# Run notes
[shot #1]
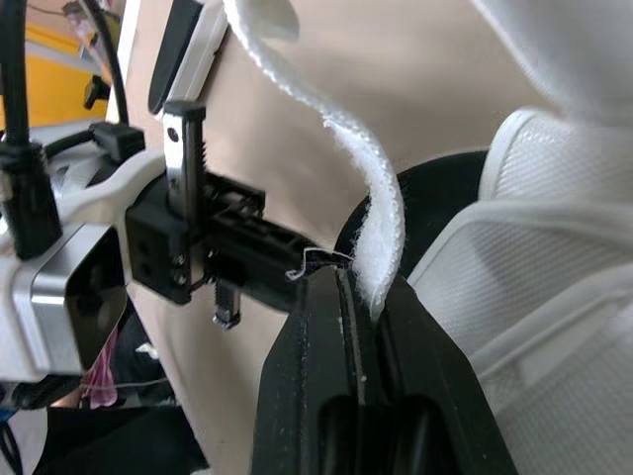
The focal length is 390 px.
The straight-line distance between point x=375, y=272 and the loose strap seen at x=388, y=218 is 0.011 m.
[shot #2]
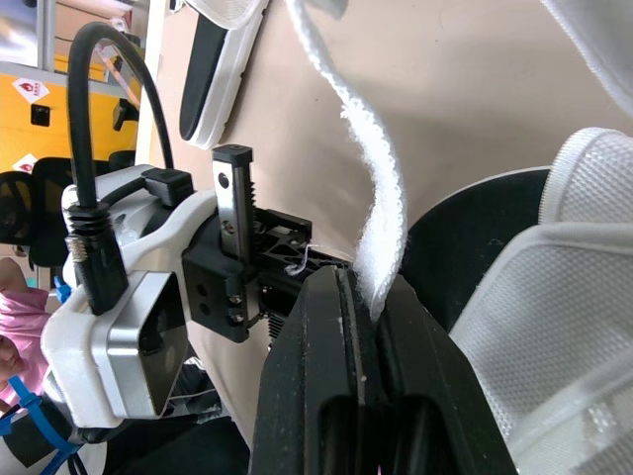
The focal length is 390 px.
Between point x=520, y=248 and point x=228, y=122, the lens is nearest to point x=520, y=248.
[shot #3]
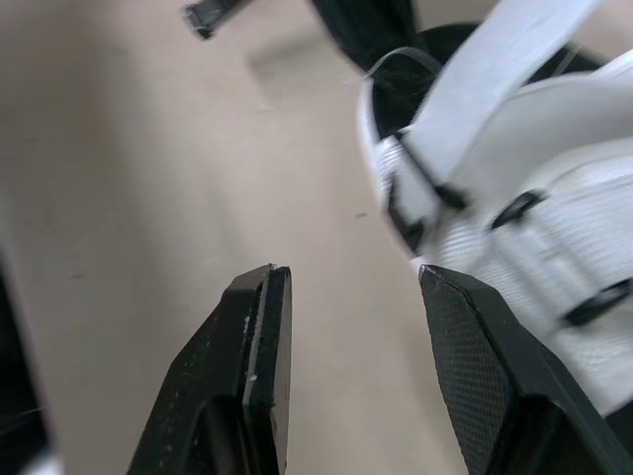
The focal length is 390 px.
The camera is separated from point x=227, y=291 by 0.074 m.
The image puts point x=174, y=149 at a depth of 0.169 m.
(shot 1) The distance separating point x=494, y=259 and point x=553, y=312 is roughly 0.023 m.
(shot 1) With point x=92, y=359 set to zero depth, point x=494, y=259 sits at -0.023 m.
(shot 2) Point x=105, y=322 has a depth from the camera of 0.124 m.
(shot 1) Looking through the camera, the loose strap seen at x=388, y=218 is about 0.074 m away.
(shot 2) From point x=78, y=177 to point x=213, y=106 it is 0.235 m.
